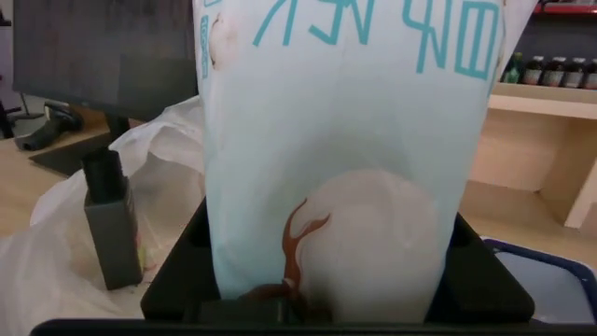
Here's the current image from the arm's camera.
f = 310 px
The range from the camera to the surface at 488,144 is 0.499 m.
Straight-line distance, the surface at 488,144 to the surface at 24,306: 0.604 m.
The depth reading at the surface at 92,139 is 0.635 m.
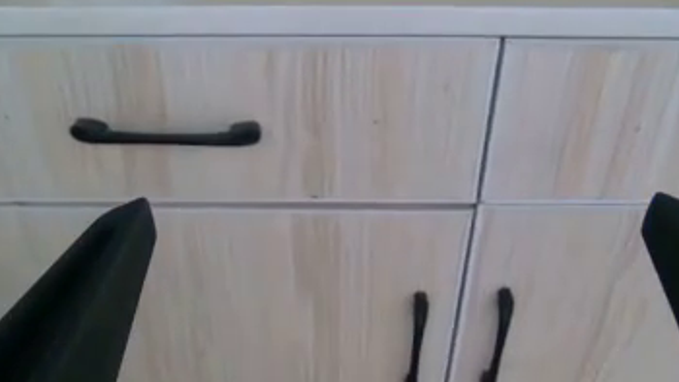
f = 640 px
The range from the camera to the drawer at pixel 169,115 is 0.436 m.
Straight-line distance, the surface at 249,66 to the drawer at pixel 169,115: 0.067 m.
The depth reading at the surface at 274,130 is 0.443 m.
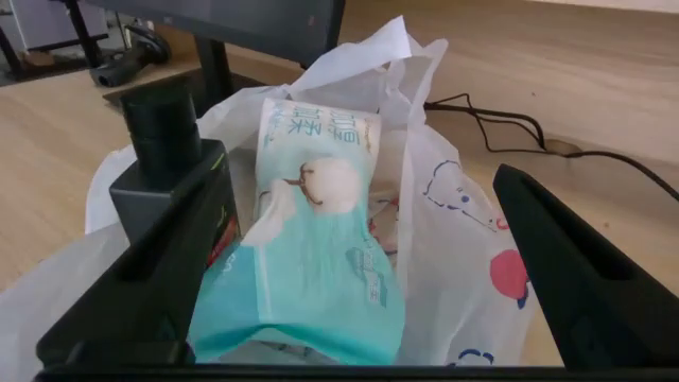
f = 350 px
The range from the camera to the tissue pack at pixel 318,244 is 0.163 m.
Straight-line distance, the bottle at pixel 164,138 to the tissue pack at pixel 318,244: 0.081 m.
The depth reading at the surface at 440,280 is 0.164 m.
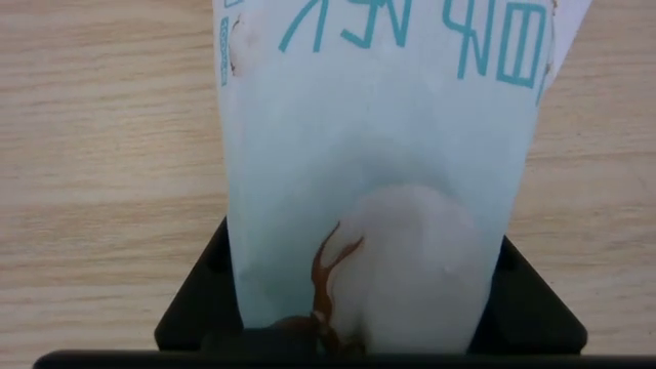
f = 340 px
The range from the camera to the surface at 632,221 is 0.134 m.
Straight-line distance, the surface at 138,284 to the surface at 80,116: 0.082 m.
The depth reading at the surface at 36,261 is 0.151 m.
